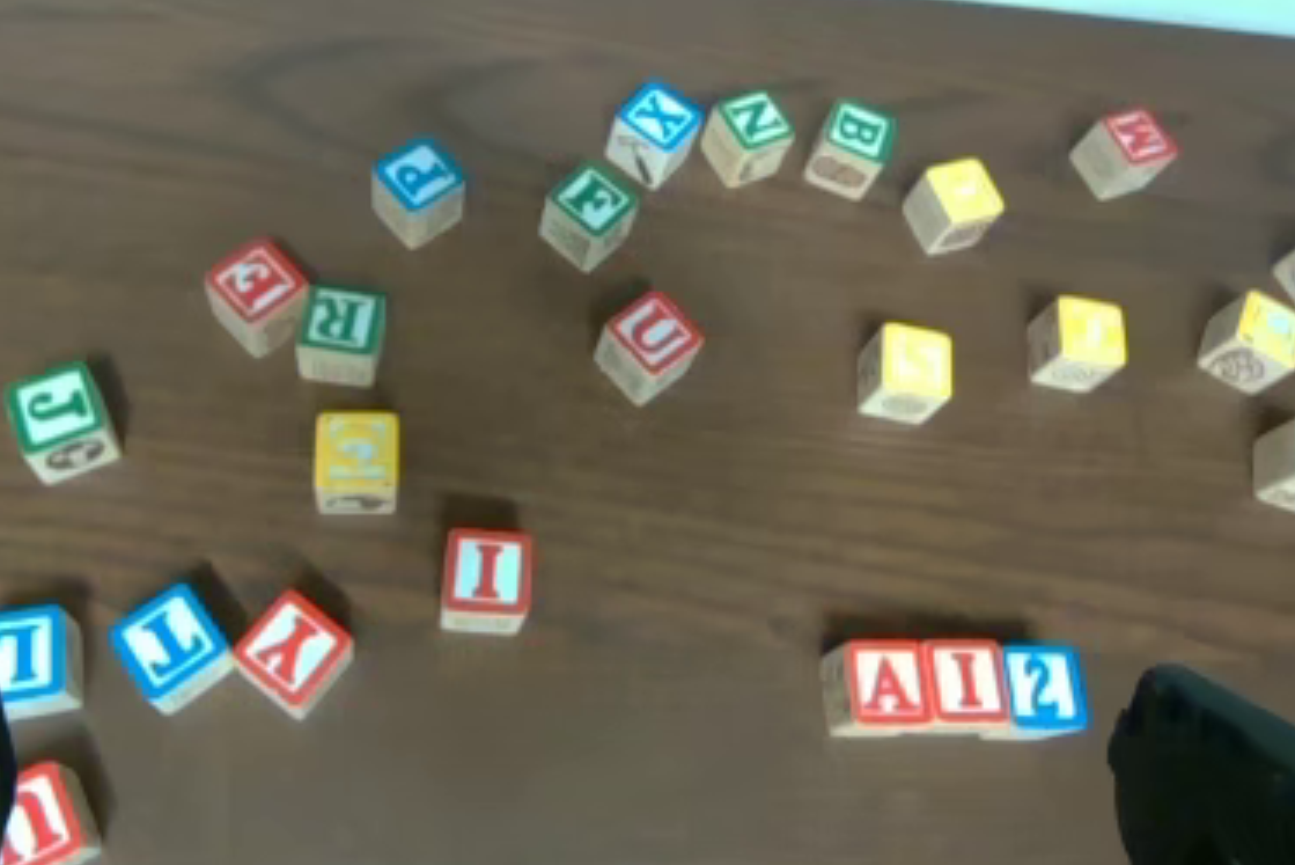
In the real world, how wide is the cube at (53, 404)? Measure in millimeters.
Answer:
32 mm
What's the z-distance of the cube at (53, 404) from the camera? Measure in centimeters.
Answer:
41.2 cm
